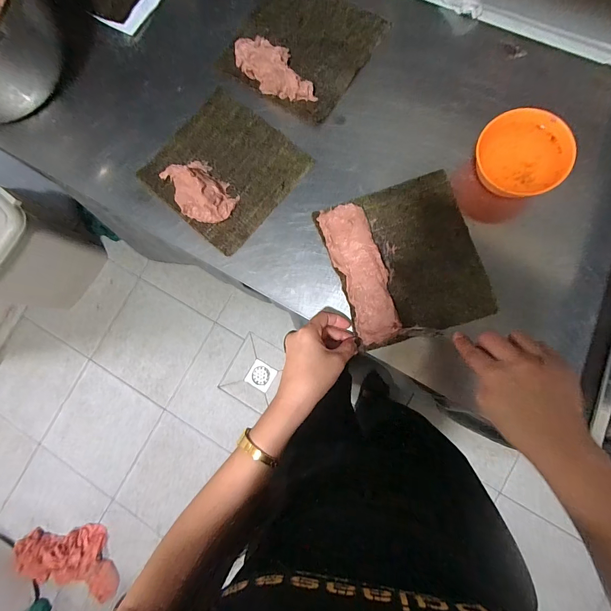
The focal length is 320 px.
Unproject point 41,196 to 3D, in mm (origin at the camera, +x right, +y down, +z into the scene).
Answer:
(-1007, -417, 1237)

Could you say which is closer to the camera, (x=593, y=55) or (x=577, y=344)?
(x=577, y=344)

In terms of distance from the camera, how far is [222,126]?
0.49m

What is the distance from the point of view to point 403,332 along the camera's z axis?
40.6 cm

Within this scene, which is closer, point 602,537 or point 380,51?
point 602,537

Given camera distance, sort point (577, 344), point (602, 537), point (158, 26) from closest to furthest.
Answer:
point (602, 537)
point (577, 344)
point (158, 26)

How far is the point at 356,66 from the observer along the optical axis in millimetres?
466

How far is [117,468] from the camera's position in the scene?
1.28 meters

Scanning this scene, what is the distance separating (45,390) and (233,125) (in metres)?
1.48

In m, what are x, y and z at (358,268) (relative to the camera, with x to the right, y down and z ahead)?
(0.070, -0.048, 0.425)

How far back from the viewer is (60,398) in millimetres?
1353

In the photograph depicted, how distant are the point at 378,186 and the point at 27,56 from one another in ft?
1.74

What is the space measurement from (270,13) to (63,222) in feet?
4.13

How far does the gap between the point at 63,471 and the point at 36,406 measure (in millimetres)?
293

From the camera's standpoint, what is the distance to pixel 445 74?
0.45 metres

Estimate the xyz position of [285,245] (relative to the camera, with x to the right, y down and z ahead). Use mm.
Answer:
(-29, -84, 453)

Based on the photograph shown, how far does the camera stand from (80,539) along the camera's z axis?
1.24 metres

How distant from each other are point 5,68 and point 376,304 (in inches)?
23.34

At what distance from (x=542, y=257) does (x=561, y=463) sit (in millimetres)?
266

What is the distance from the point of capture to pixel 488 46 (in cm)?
45.1

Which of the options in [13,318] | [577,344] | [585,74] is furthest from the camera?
[13,318]

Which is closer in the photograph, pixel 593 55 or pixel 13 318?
pixel 593 55

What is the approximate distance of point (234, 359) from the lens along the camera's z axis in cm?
129.2
